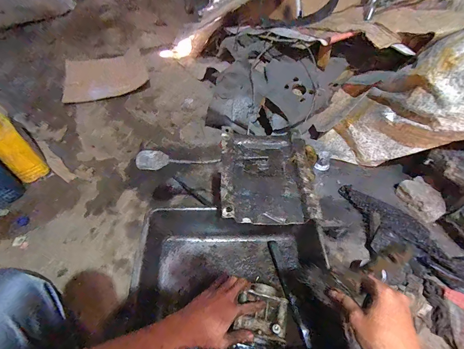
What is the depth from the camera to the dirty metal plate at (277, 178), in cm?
54.0
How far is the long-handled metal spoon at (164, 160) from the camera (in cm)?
56.6
